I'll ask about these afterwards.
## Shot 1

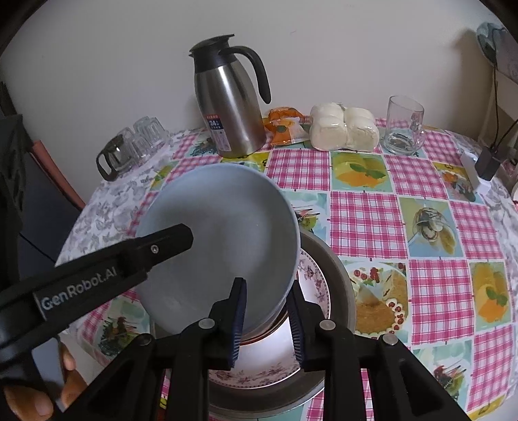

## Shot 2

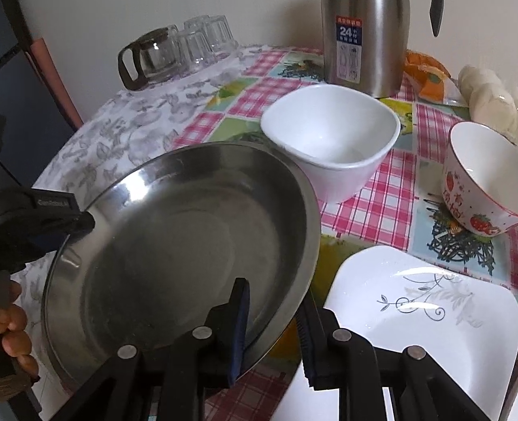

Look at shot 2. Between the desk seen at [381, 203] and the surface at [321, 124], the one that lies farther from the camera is the surface at [321, 124].
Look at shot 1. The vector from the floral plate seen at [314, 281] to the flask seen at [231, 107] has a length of 35.2 centimetres.
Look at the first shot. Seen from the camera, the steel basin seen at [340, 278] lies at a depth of 19.7 centimetres.
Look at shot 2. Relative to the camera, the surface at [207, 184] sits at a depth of 20.7 centimetres.
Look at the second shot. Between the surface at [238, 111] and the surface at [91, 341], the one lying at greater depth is the surface at [238, 111].
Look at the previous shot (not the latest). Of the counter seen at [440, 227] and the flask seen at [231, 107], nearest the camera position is the counter.
